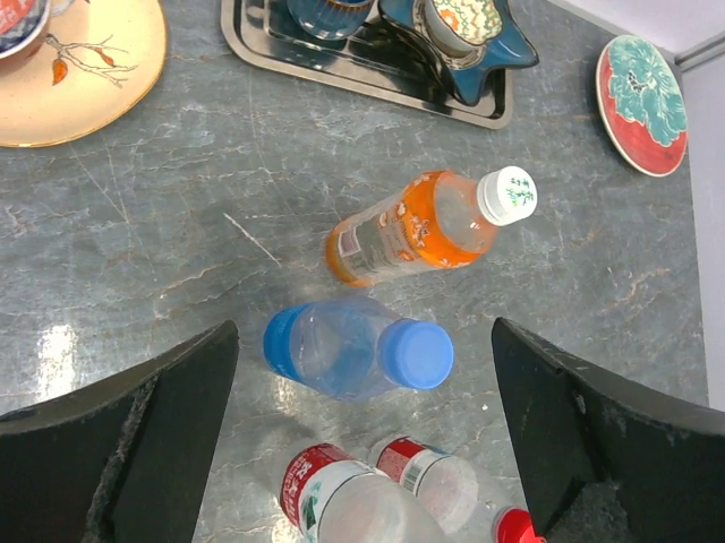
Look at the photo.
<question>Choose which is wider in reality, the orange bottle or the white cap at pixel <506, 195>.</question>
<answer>The orange bottle</answer>
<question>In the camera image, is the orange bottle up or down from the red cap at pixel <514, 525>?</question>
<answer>Up</answer>
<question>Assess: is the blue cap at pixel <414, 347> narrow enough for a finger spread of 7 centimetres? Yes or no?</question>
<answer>Yes</answer>
